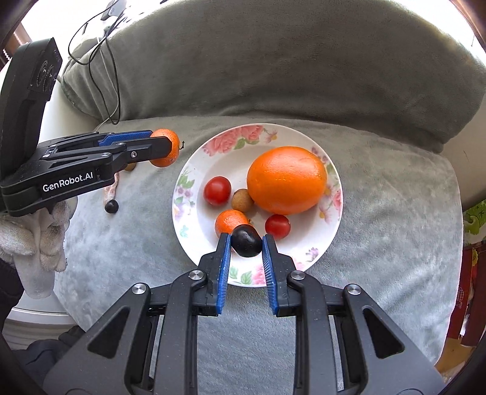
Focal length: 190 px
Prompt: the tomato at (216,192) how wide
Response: 0.029 m.

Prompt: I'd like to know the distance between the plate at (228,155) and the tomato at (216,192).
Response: 0.054 m.

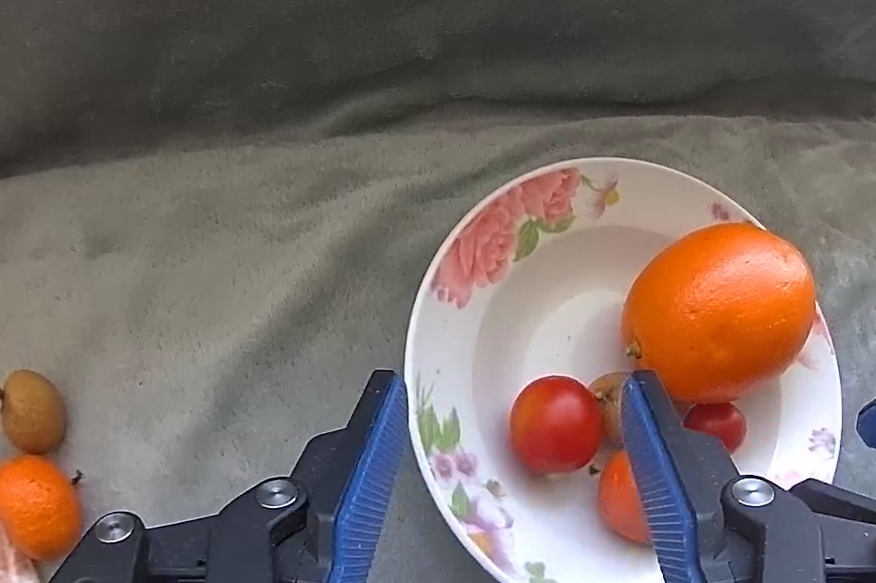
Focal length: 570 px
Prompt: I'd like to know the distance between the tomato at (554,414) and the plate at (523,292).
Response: 0.051 m.

